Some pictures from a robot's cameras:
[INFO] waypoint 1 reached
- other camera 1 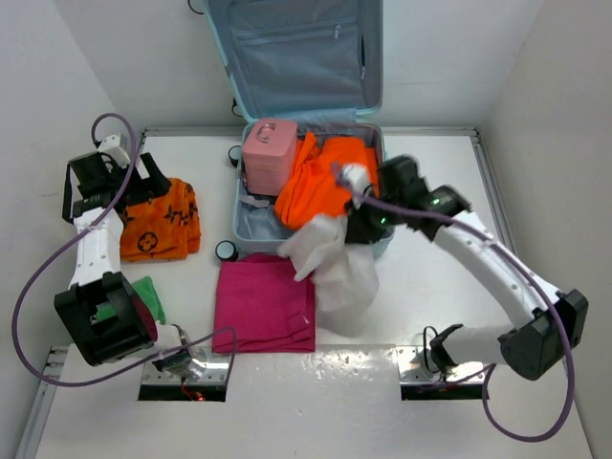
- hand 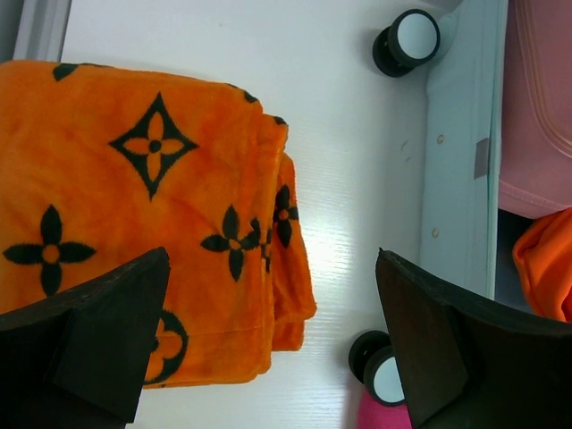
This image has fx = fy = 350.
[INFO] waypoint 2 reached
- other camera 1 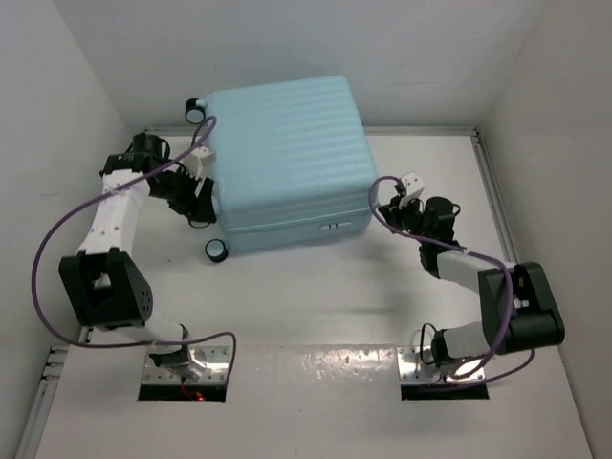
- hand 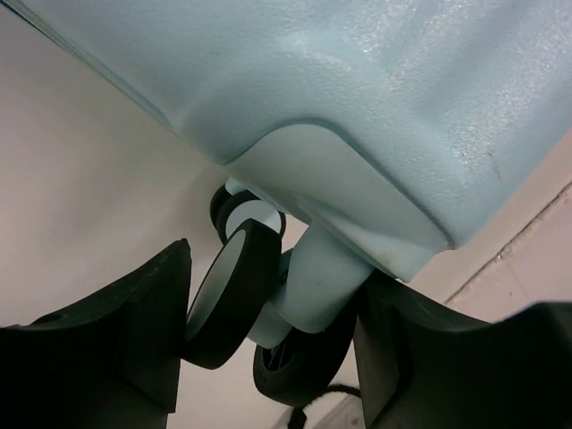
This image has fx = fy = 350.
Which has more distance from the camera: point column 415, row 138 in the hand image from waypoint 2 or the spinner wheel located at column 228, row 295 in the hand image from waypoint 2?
The spinner wheel located at column 228, row 295 in the hand image from waypoint 2.
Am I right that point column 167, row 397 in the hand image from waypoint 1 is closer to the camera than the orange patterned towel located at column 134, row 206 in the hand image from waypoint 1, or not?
No.
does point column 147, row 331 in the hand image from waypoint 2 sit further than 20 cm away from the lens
No.
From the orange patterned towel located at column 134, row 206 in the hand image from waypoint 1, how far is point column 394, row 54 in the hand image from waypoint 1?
29.4 cm.
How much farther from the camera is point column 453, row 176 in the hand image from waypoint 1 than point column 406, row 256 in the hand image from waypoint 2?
23.6 cm.
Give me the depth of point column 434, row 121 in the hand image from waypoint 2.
7.2 cm.
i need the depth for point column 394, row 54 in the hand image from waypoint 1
36.1 cm.
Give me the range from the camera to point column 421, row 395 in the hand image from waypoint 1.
10.1 cm.
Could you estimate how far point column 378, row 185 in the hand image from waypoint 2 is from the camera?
7.6 cm.
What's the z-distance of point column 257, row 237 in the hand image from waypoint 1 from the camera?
28.8 cm.
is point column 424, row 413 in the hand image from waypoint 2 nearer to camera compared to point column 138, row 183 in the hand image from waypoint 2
Yes.
